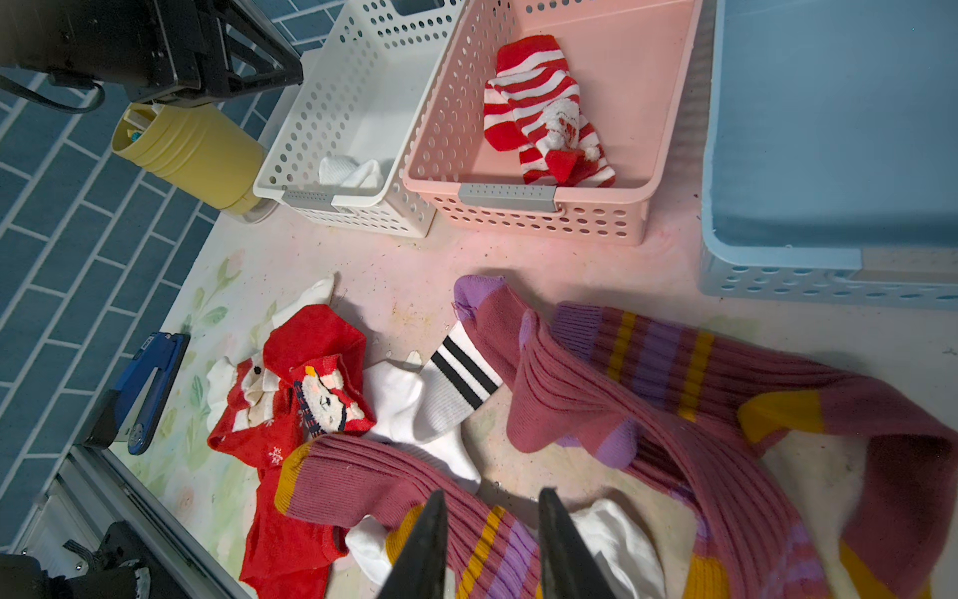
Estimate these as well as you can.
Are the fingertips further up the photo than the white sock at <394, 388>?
no

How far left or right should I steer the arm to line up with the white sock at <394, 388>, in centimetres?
left: 8.5

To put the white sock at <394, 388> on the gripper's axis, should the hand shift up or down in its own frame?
down

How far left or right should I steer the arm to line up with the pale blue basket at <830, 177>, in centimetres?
right: 25.6

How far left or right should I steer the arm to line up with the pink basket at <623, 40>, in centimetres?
right: 14.9

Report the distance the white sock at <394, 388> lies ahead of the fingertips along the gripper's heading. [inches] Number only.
7.5

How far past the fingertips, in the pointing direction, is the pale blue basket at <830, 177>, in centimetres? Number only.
20.4

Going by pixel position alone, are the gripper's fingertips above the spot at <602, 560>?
yes

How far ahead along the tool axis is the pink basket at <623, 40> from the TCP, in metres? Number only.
0.385

